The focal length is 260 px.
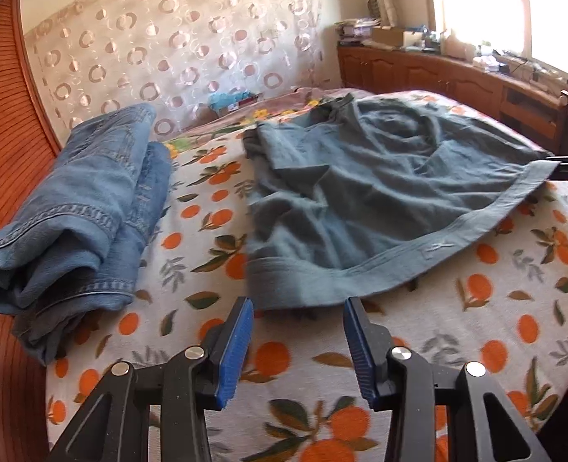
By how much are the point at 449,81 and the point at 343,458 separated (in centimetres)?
167.8

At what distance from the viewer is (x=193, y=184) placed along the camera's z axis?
28.6 centimetres

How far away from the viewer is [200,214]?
239 millimetres

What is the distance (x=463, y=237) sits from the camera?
14.4cm

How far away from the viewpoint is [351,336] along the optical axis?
9.6cm

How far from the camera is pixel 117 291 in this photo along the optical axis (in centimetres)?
15.4

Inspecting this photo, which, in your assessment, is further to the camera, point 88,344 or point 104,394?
point 88,344

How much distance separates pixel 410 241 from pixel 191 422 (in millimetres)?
159

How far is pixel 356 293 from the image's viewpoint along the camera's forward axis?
13.8 cm

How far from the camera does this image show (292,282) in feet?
0.458

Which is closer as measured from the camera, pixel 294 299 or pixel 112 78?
pixel 294 299

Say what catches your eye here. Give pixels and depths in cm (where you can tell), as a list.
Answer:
- pants (371, 196): 18.7 cm
- bed (513, 338)

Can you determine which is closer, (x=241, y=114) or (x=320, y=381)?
(x=320, y=381)

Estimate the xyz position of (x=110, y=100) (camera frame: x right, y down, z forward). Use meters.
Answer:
(-1.274, -0.963, 1.397)

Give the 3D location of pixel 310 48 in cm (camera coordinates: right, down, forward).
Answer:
(19.3, -151.4, 174.5)

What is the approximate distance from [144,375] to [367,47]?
219.6 cm

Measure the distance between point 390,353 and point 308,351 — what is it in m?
0.066

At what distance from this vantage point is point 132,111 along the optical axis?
0.254 meters
